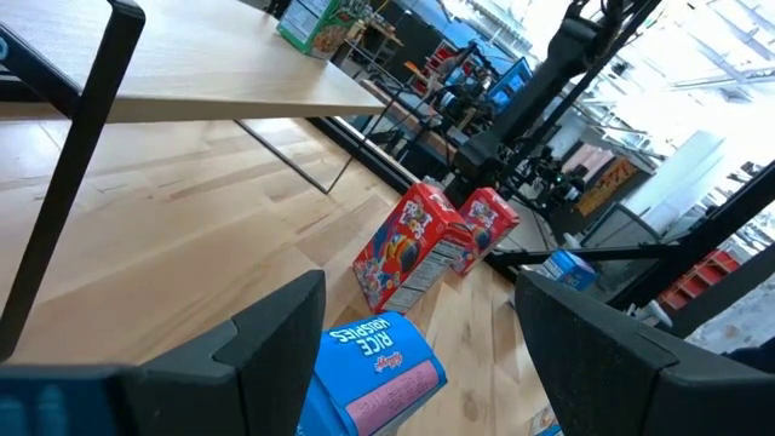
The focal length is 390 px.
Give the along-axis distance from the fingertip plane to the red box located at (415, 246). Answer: About 249 mm
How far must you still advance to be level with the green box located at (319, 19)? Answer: About 358 mm
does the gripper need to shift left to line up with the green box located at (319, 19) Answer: Yes
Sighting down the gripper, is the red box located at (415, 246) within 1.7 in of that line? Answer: No
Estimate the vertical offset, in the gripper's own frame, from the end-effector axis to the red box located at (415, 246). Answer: Down 95 mm
